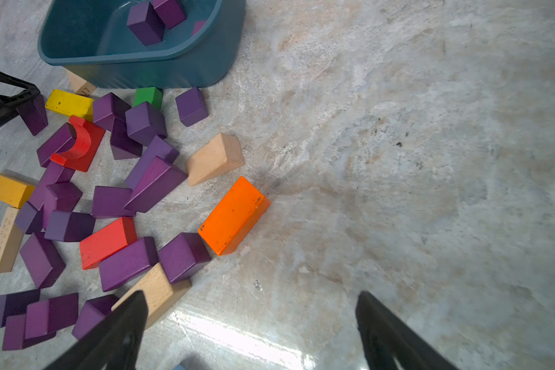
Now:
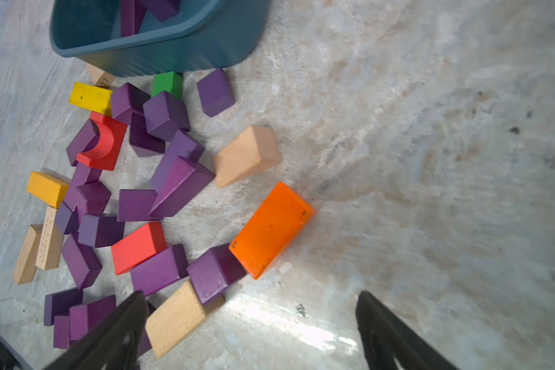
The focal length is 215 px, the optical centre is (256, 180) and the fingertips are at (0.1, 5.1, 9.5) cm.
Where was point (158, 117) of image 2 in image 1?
[139, 123]
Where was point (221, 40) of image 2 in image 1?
[199, 65]
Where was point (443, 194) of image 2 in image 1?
[358, 187]
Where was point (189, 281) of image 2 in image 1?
[159, 264]
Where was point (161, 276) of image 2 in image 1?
[130, 265]
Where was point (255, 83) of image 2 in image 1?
[225, 102]
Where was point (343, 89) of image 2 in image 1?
[292, 111]
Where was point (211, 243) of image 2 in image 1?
[181, 234]
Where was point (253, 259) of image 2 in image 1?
[218, 238]
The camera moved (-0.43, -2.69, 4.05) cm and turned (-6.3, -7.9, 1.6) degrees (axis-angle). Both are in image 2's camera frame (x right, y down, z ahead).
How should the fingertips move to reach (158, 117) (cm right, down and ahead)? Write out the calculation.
Same point in image 1: (139, 123)
Lens distortion: small
Corrected for the turn = (139, 123) rotated by (6.3, 7.9, -1.6) degrees = (170, 104)
Shift in y = 104 - 117 = -13 px
Pixels from centre = 104 - 180 = -76 px
Depth = (focal length * move down - pixels from centre * move ahead) / shift = (215 * (-2.69) - (-76) * 4.05) / (-13) = (-578.35 - (-307.8)) / (-13) = -270.55 / (-13) = 20.8 cm
Right of the camera: about -9.4 cm
Down from the camera: about -5.7 cm
Offset = (right, down, depth) - fingertips = (-9.4, -5.7, 20.8) - (0.1, 5.1, 9.5) = (-9.5, -10.8, 11.3) cm
Between the fingers? no
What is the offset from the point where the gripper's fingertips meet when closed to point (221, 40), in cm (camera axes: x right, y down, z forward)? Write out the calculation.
Same point in image 1: (199, 65)
Lens distortion: small
Corrected for the turn = (199, 65) rotated by (6.3, 7.9, -1.6) degrees = (223, 38)
Shift in x = 223 - 221 = 2 px, too small to triangulate
Depth by eye: about 17.3 cm
Right of the camera: about -2.8 cm
Down from the camera: about -10.6 cm
Offset = (right, down, depth) - fingertips = (-2.8, -10.6, 17.3) - (0.1, 5.1, 9.5) = (-2.9, -15.7, 7.8) cm
Between the fingers? no
